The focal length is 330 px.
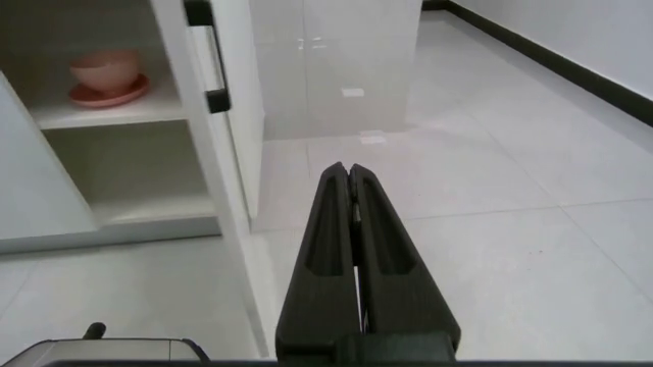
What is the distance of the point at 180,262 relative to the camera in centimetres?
89.1

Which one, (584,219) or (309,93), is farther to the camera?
(309,93)

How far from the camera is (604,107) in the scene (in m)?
1.45

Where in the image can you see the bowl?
(105, 69)

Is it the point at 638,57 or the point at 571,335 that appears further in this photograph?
the point at 638,57

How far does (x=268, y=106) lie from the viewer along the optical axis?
51.65 inches

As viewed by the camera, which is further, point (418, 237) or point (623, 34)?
point (623, 34)

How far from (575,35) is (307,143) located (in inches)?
60.03

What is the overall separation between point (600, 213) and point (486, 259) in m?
0.42

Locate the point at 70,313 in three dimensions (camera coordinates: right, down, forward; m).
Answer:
(-0.613, 0.308, 0.800)

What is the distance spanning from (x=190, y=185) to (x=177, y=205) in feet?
0.24

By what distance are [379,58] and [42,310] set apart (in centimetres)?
128.7

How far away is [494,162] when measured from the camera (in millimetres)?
1181

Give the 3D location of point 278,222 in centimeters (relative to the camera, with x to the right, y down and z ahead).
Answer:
(-13.7, 11.0, 99.7)

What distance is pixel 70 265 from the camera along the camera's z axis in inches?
35.31

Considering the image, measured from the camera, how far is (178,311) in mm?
794

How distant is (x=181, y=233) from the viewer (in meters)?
0.95

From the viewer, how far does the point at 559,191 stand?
1.07 meters
